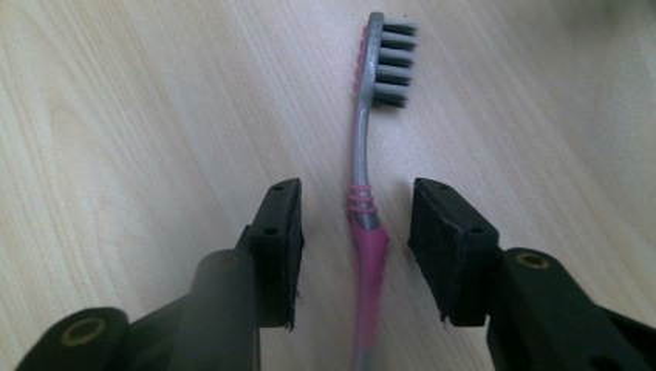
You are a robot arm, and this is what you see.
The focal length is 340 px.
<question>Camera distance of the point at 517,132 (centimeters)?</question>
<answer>approximately 11.6 cm</answer>
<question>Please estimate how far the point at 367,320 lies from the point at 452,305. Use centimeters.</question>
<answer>approximately 4.5 cm</answer>
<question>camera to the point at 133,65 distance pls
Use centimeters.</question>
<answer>approximately 11.7 cm</answer>
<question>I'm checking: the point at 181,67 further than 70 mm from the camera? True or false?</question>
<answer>true</answer>
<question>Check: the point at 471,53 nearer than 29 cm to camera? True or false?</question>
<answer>true</answer>
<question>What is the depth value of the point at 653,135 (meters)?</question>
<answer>approximately 0.116 m</answer>
